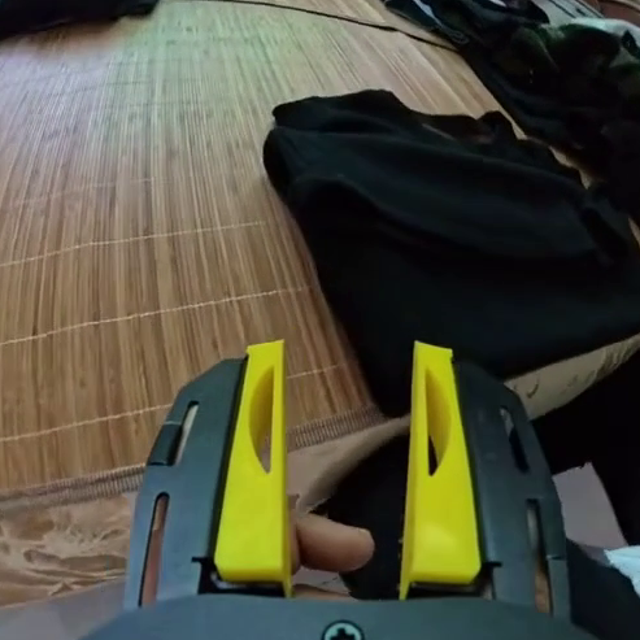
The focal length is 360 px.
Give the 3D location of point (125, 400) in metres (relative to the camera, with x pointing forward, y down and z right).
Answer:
(0.276, 0.063, -0.163)

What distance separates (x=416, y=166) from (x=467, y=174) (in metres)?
0.091

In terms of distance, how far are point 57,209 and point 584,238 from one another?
0.792m

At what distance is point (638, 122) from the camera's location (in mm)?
671

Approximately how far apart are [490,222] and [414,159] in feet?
0.450

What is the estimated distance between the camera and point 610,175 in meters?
0.731

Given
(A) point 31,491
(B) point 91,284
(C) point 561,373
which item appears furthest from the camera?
(C) point 561,373

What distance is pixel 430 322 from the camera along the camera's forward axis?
0.368m

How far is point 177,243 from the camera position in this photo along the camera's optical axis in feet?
1.173

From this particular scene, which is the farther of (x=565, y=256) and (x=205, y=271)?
(x=565, y=256)

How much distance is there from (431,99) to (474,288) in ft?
1.612

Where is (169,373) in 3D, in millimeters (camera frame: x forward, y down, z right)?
(296, 43, -129)

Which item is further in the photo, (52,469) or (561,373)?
(561,373)

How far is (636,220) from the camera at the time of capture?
75.6 centimetres

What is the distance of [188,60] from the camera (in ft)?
1.722

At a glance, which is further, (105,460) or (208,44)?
(208,44)

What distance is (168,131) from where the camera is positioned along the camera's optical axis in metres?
0.432

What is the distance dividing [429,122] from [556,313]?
0.391m

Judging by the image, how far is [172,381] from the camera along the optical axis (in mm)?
293

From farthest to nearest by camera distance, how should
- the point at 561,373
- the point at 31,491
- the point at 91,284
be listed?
the point at 561,373, the point at 91,284, the point at 31,491

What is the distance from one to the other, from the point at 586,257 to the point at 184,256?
0.613 m

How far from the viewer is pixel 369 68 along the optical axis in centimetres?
65.4

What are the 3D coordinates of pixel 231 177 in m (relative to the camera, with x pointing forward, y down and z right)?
(0.417, -0.171, -0.106)
